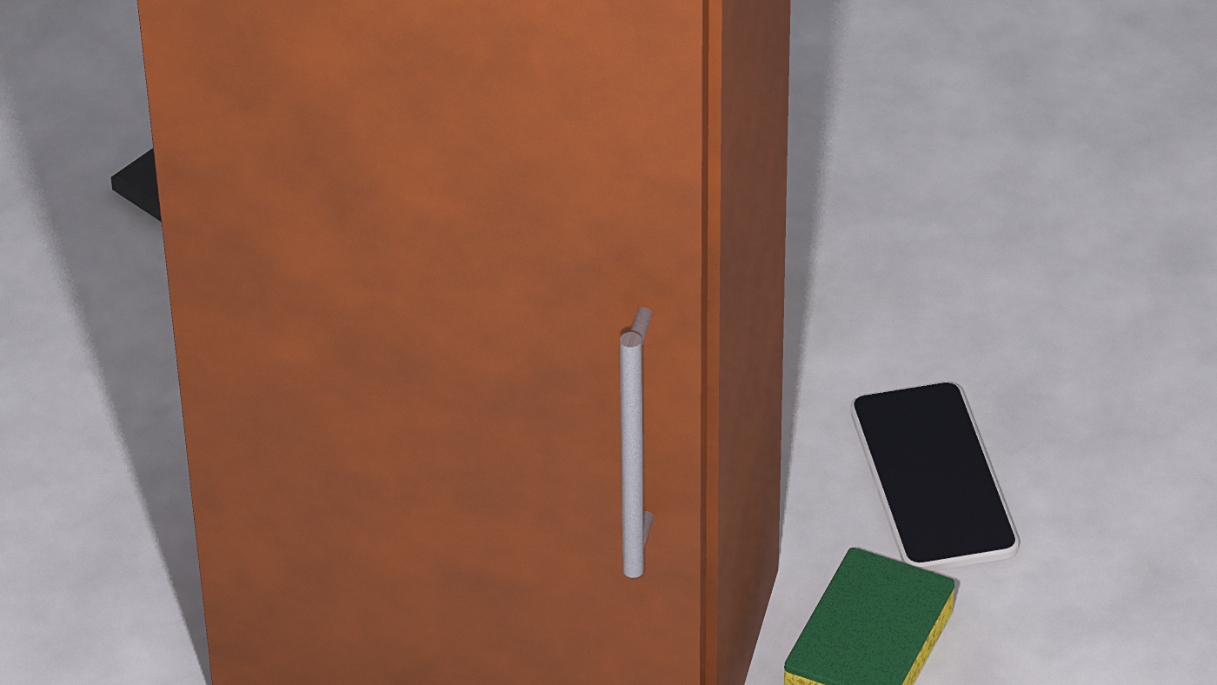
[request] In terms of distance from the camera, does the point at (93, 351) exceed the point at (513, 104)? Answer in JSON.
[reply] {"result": true}
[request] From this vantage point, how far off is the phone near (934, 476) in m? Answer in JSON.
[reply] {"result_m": 2.72}
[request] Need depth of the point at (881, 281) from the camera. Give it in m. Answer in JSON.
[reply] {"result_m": 2.85}
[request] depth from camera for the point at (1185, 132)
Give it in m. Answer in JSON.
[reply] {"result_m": 2.95}
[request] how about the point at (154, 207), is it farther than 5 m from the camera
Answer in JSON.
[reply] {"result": false}
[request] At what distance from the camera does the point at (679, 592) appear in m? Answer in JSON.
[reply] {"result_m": 2.44}
